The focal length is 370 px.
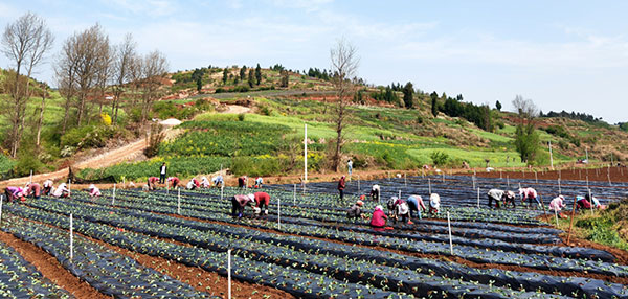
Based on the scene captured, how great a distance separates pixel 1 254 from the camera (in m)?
10.2

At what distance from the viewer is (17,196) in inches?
821

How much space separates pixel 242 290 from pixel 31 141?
44.7 metres

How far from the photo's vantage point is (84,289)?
8227mm

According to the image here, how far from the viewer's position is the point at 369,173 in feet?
129

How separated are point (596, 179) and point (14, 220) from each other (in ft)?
142

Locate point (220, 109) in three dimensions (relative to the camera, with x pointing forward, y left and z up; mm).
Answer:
(63094, 16046, 6902)

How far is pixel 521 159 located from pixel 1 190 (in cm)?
6542

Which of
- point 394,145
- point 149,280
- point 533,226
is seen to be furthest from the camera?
point 394,145

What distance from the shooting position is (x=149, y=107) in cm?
5512

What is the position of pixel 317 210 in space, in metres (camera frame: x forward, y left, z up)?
(18.17, -0.18, -3.02)

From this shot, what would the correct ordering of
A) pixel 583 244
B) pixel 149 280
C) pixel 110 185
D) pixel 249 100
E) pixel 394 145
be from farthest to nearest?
pixel 249 100 → pixel 394 145 → pixel 110 185 → pixel 583 244 → pixel 149 280

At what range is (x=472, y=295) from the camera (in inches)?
282

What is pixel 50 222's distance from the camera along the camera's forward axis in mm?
15062

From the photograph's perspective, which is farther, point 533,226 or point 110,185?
point 110,185

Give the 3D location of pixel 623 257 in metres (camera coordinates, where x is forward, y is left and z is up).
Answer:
(9.78, -8.21, -2.88)

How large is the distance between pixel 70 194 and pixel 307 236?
62.5 feet

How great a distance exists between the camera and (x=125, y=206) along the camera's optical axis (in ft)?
63.2

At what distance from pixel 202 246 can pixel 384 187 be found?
64.7ft

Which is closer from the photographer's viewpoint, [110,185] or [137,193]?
[137,193]

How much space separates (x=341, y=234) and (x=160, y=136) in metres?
35.7

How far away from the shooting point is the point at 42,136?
44719 millimetres

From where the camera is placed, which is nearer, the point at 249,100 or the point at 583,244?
the point at 583,244
